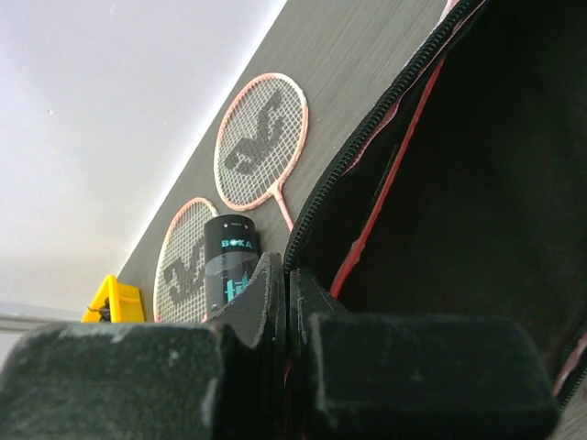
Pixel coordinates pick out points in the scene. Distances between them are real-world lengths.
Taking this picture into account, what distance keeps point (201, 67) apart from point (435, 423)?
27.51 inches

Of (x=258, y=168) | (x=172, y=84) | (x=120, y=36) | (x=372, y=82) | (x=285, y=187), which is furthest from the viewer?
(x=172, y=84)

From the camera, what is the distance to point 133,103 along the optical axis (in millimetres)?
629

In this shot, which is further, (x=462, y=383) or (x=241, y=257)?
(x=241, y=257)

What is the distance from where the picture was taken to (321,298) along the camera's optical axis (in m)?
0.099

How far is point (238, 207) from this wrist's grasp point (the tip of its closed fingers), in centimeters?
37.5

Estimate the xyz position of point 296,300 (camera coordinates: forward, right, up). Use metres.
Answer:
(0.098, 0.001, -0.021)

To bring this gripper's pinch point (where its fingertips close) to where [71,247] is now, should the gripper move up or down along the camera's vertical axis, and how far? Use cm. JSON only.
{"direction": "down", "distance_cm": 3.6}

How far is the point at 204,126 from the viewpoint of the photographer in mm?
696

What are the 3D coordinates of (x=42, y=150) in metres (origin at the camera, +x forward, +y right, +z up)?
(0.615, -0.435, 0.123)

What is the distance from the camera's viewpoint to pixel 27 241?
0.697 meters

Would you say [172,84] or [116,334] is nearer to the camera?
[116,334]

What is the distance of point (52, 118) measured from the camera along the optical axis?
1.943ft

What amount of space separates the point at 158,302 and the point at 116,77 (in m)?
0.385

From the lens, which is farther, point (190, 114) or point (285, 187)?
point (190, 114)

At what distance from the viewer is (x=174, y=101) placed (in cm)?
65.4

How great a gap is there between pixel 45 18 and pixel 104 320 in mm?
491

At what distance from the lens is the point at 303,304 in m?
0.094

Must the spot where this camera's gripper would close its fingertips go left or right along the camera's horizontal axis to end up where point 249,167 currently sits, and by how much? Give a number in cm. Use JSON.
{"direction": "left", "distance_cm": 6.3}

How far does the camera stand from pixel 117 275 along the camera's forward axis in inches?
32.43

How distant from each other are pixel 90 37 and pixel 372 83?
44.8 cm

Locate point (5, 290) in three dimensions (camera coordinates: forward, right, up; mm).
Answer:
(739, -601, -142)

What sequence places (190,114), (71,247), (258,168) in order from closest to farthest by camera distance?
(258,168), (190,114), (71,247)

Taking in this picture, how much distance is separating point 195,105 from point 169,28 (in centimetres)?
13.5

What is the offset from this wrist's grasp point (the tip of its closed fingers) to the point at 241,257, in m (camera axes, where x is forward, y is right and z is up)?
(0.265, -0.057, -0.022)

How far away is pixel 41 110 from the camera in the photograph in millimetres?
580

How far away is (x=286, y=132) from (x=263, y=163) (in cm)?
5.4
